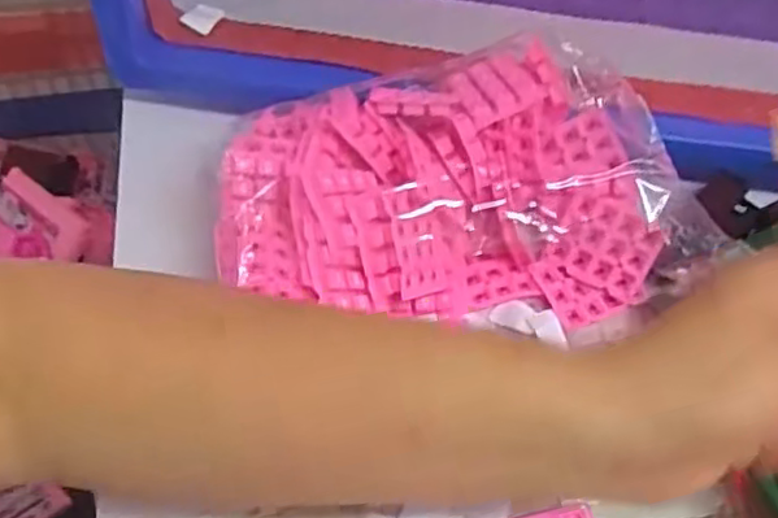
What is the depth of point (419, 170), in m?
0.43
